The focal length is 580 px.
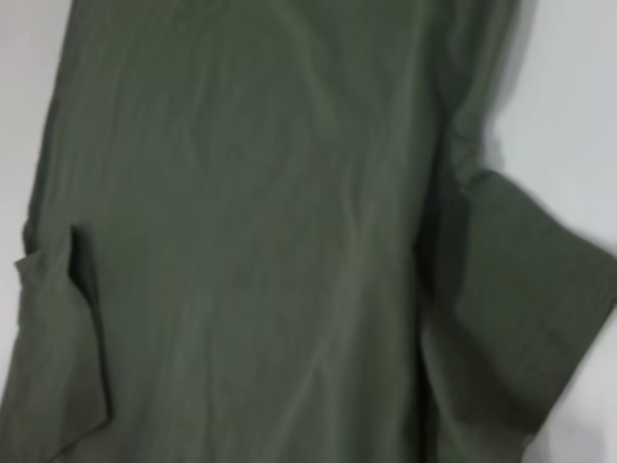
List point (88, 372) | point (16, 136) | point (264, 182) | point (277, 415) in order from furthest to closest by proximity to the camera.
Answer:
point (16, 136)
point (88, 372)
point (264, 182)
point (277, 415)

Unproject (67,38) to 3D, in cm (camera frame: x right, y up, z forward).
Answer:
(-27.1, 21.5, 65.0)

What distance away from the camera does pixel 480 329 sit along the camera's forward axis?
0.874 ft

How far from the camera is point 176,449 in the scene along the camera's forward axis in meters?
0.378

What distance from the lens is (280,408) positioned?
1.089 feet

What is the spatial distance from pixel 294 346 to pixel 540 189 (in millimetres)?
158

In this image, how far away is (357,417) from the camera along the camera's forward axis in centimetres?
29.4

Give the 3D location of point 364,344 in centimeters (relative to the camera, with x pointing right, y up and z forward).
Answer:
(2.6, -5.7, 29.9)

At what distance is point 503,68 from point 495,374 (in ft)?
0.490

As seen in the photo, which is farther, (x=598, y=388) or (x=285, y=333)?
(x=285, y=333)

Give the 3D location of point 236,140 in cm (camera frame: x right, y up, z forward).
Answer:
(-5.5, 6.6, 41.8)

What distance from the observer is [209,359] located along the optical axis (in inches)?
14.94

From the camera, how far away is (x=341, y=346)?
1.019 feet

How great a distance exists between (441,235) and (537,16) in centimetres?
11.7

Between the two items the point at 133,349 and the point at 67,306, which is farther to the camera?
the point at 67,306

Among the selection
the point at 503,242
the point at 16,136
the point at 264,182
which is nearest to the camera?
the point at 503,242

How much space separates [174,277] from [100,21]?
1.090 feet

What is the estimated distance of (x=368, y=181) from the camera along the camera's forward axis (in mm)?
330

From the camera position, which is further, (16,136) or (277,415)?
(16,136)

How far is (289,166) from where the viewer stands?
0.376 meters

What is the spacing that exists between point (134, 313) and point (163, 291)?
3.6 cm

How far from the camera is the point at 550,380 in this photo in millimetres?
243

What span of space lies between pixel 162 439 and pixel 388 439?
0.179m
